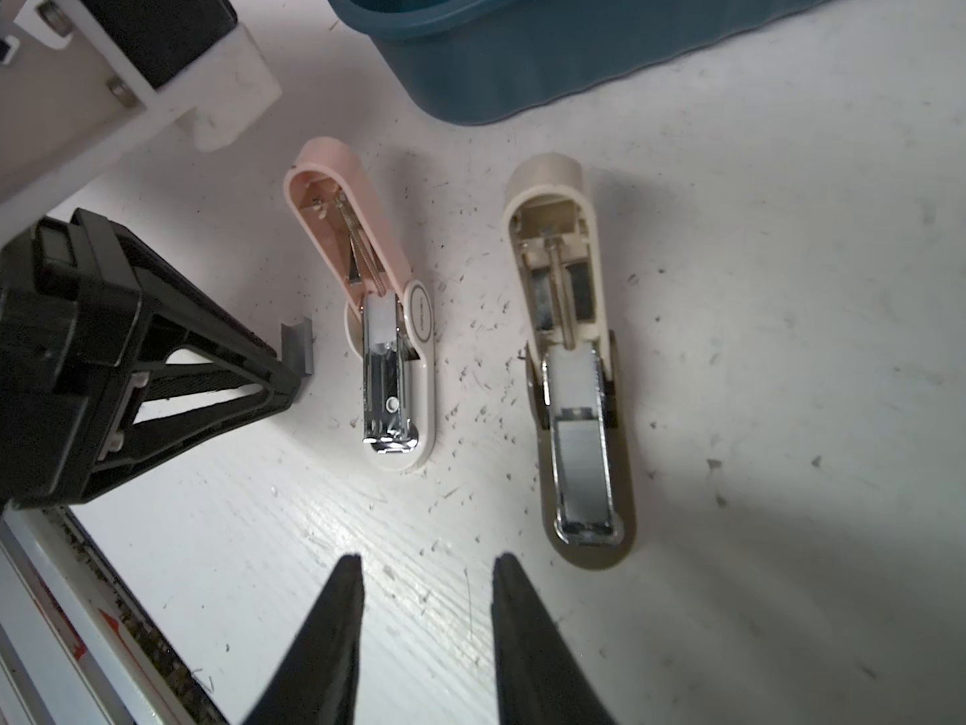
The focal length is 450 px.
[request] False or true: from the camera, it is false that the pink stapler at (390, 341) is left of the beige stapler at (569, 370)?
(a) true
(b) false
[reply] (b)
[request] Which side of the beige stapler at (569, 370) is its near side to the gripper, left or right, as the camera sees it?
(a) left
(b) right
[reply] (a)
